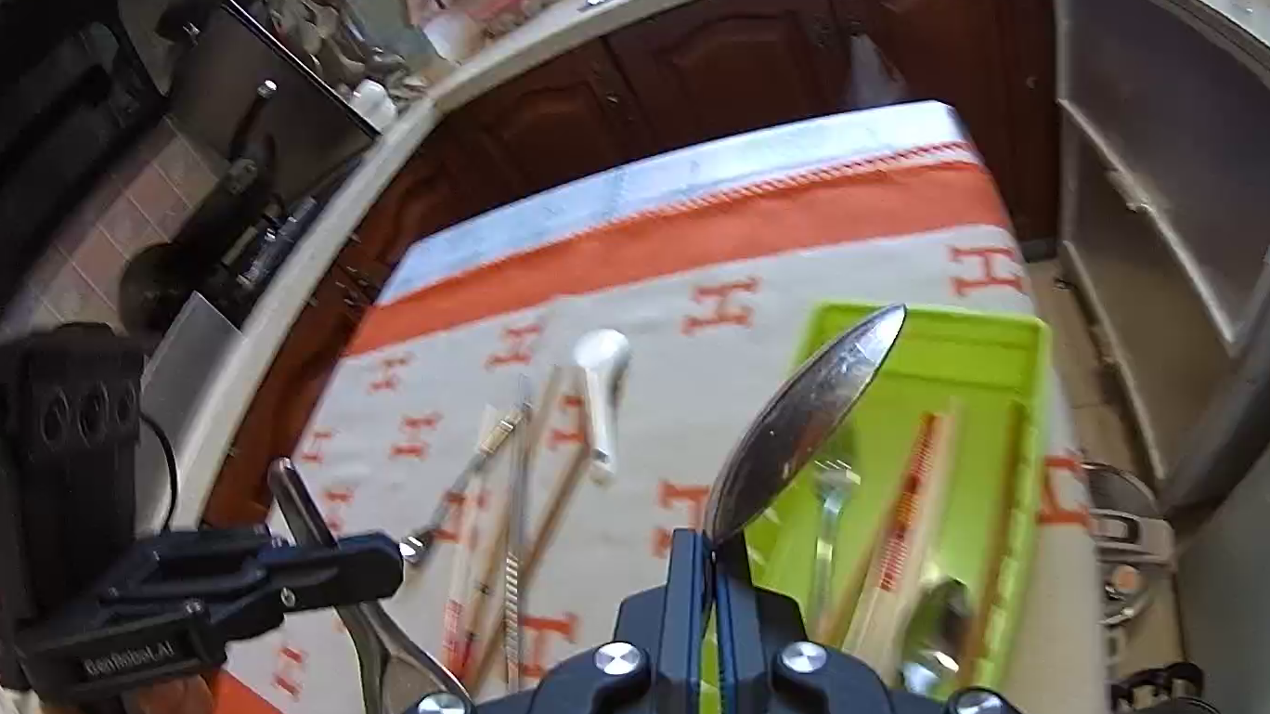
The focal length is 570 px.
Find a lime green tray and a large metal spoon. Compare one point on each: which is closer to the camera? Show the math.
Lime green tray: pixel (973, 362), depth ≈ 25.8 cm
Large metal spoon: pixel (808, 408), depth ≈ 10.9 cm
Comparison: 10.9 < 25.8
Answer: large metal spoon
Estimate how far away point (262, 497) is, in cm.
52.3
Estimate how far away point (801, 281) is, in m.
0.36
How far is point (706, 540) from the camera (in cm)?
11.7
